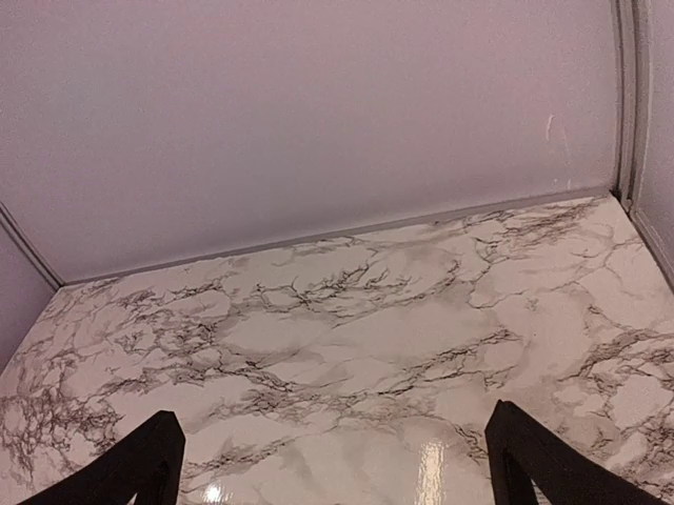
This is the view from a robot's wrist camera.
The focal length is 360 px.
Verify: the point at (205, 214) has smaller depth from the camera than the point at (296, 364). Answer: nope
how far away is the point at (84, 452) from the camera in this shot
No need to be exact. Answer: Maybe 0.32 m.
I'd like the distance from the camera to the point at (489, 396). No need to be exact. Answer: Looks like 0.25 m.
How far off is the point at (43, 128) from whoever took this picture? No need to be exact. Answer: About 0.48 m from the camera.
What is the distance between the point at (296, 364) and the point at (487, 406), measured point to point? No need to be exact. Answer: Roughly 0.18 m in a straight line.
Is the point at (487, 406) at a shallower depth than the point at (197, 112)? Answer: yep
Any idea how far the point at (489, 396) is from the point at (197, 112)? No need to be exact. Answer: approx 0.46 m
